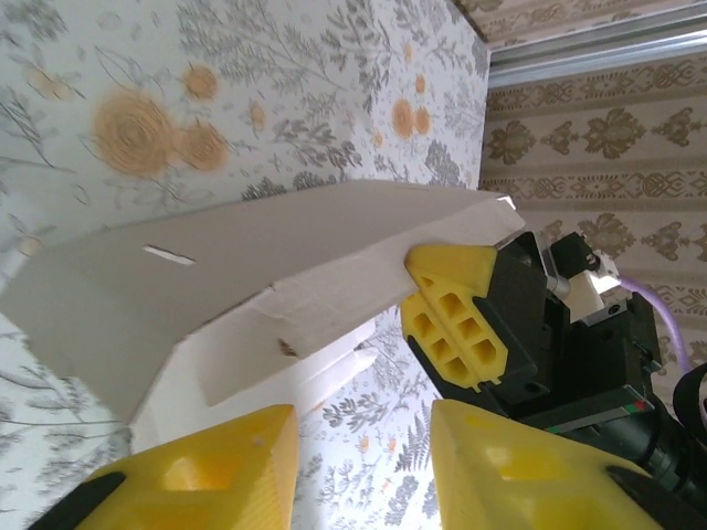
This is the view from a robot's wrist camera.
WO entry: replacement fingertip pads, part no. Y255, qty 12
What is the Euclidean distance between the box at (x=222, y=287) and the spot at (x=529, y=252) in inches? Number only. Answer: 7.3
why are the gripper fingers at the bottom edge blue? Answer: They're yellow, not blue.
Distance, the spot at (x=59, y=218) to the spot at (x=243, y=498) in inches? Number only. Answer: 8.2
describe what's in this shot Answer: A second gripper with yellow fingertips is holding an open white cardboard box over a floral-print surface, with the camera's own yellow fingers in the foreground and patterned brown fabric at the right.
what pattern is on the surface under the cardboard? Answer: It has a floral print with grey leafy sprigs and orange flowers on a white background.
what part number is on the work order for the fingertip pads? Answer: The part number is Y255.
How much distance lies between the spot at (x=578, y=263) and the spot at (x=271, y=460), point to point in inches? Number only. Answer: 8.8
